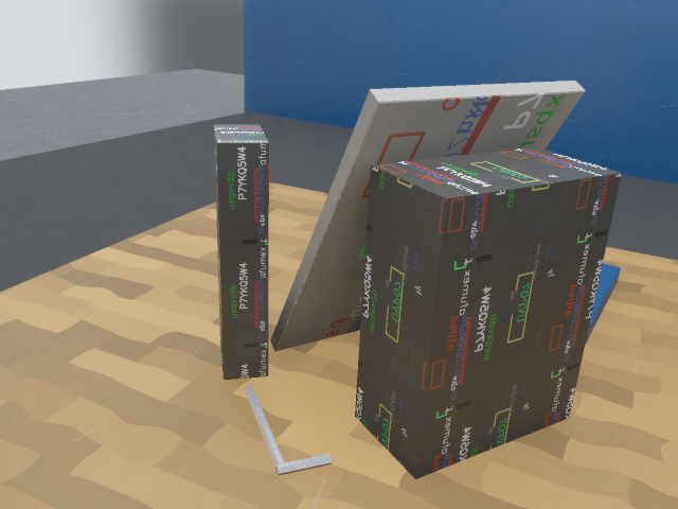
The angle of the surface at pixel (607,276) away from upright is 89 degrees.
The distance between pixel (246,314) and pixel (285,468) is 8.2 centimetres.
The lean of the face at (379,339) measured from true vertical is 0 degrees.
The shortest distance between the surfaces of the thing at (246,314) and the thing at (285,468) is 1.2 centimetres.
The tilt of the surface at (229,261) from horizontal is 90 degrees.
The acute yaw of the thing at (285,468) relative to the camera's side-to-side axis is 70 degrees.
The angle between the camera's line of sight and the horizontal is 22 degrees.
